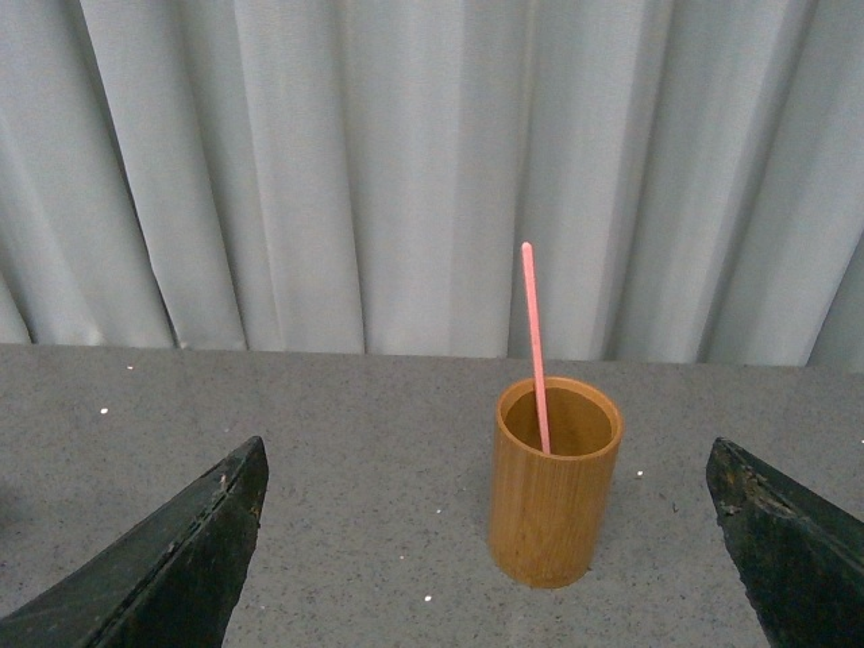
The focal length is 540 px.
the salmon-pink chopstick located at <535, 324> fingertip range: 0.280 m.
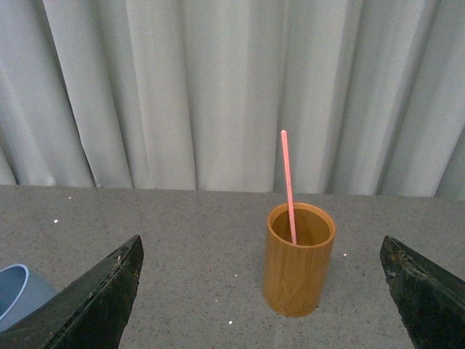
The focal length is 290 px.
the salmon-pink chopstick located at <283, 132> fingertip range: 0.277 m.
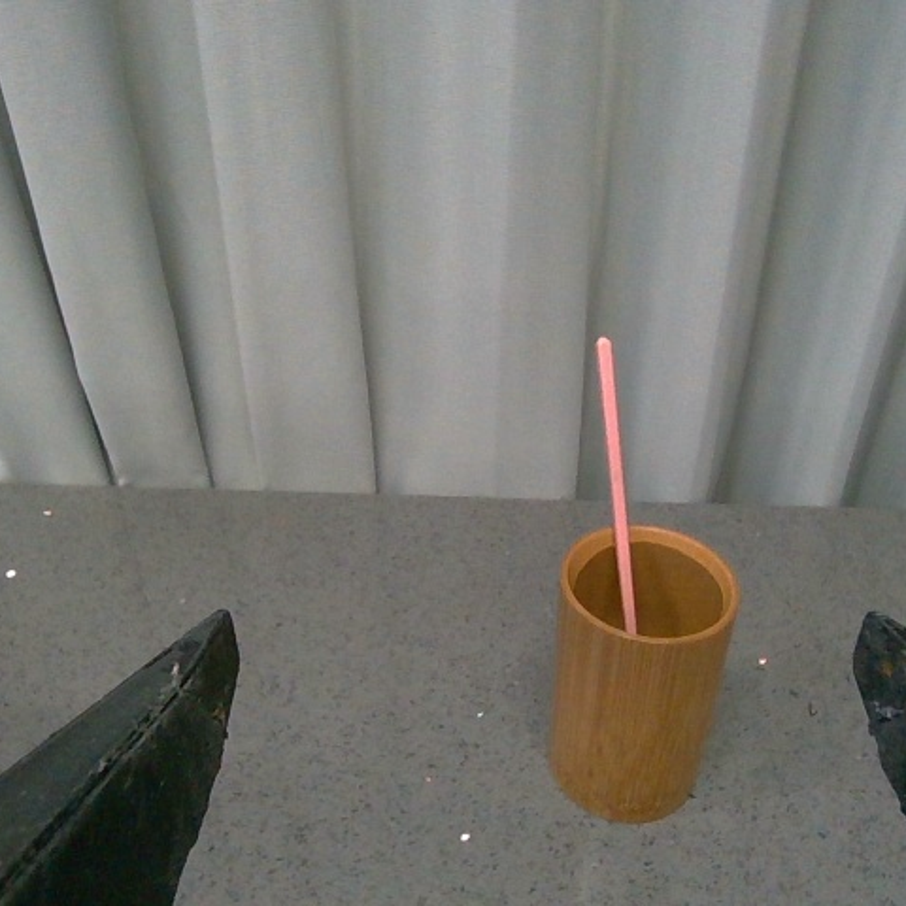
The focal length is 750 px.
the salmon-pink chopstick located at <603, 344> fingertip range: 0.284 m.
